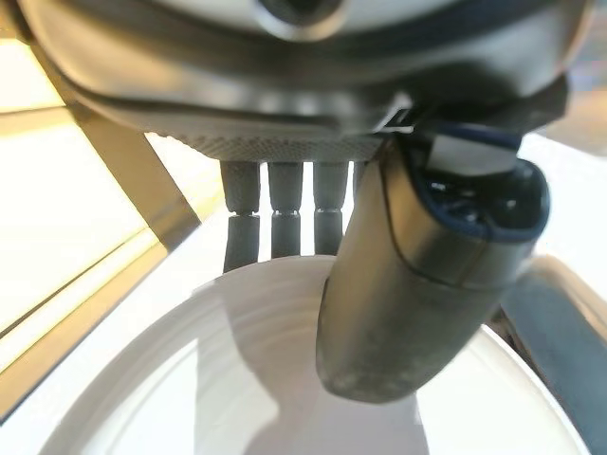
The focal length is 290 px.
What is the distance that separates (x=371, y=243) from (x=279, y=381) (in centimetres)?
8.9

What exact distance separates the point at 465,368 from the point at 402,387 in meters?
0.047

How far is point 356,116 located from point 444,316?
4.4 centimetres

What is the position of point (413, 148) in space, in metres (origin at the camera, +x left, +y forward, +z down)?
(-0.018, 0.054, -0.017)

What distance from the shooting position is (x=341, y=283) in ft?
0.249

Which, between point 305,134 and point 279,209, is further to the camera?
point 279,209

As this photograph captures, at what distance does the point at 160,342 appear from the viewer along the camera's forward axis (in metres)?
0.105

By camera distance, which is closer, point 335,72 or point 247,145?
point 335,72

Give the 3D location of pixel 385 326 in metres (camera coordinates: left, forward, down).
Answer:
(-0.015, 0.065, 0.019)

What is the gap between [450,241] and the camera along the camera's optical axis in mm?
50

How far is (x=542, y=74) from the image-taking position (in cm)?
5.0

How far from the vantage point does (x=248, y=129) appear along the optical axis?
6.4 centimetres

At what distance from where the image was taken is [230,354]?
12.0 cm

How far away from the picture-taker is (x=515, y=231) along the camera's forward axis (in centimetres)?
5.1

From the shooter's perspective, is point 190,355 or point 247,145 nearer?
point 247,145

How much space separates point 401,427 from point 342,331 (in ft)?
0.219

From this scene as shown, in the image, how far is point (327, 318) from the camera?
0.087 meters
